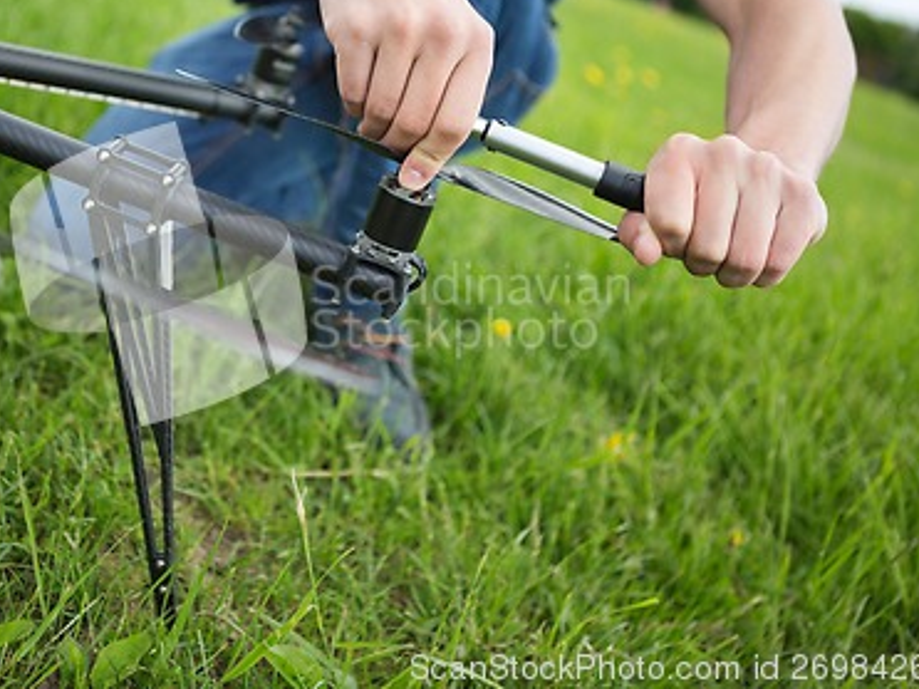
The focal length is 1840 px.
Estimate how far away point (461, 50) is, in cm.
117.3
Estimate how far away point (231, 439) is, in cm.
162.6
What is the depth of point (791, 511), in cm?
182.4
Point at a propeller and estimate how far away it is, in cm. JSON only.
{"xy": [452, 174], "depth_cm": 125.9}
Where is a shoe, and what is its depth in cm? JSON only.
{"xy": [380, 365], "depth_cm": 179.1}
